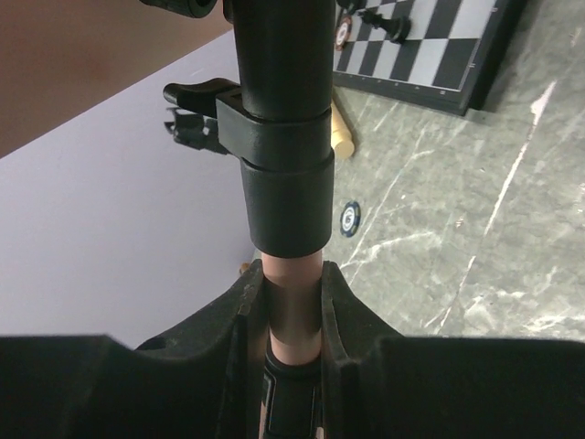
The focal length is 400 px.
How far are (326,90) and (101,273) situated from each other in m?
0.778

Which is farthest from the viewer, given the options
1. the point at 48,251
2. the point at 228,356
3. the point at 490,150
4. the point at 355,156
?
the point at 48,251

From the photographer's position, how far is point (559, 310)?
0.196 metres

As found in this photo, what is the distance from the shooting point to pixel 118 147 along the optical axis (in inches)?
27.02

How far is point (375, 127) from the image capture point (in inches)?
16.24

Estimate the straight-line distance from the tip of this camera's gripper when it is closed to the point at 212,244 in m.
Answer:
0.666

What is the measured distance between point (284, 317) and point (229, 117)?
0.060 meters

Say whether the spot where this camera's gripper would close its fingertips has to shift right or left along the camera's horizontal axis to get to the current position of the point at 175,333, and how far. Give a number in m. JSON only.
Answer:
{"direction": "left", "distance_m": 0.024}

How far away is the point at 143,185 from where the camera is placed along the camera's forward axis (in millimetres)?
720

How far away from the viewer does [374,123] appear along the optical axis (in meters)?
0.416

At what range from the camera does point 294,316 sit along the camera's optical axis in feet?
0.384

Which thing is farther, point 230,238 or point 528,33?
point 230,238

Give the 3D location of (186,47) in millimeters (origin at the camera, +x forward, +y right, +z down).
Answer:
(124, -33, -53)

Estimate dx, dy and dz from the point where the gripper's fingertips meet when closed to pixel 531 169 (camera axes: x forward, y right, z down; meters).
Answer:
(0.076, 0.140, -0.047)

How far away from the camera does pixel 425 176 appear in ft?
1.049

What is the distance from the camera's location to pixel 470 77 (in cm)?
25.9

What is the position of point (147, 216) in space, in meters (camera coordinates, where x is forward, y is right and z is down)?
(0.743, -0.266, -0.006)

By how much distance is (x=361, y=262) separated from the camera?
392 mm

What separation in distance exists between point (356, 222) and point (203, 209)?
426 millimetres

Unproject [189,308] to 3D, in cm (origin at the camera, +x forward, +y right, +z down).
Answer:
(83.7, -21.3, 18.5)

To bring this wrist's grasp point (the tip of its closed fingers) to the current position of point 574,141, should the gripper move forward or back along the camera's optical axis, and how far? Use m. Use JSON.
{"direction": "forward", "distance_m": 0.054}

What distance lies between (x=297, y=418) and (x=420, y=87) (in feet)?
0.899

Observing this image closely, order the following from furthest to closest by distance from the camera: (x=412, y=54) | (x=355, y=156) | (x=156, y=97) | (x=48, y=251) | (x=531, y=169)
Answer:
(x=48, y=251)
(x=156, y=97)
(x=355, y=156)
(x=412, y=54)
(x=531, y=169)

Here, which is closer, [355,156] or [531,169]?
[531,169]

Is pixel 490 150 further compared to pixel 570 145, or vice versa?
pixel 490 150

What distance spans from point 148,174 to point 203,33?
0.631 meters

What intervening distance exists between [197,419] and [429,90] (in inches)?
11.85
